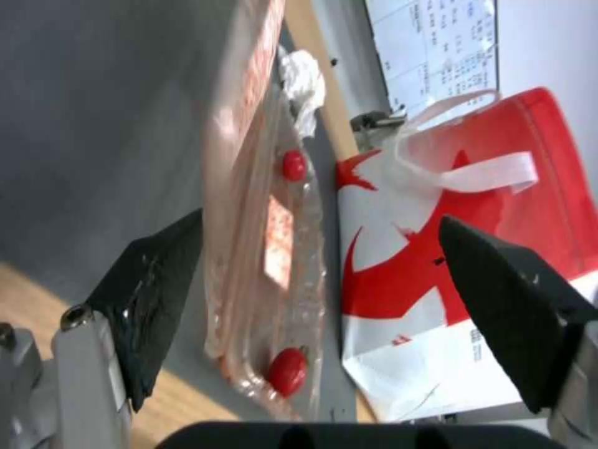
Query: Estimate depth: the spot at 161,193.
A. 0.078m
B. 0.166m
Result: B
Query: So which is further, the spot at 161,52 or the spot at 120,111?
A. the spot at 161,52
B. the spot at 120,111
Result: A
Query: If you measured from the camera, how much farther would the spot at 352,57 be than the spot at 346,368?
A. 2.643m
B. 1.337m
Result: A
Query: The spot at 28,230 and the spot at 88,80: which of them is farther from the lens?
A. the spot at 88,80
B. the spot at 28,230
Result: A
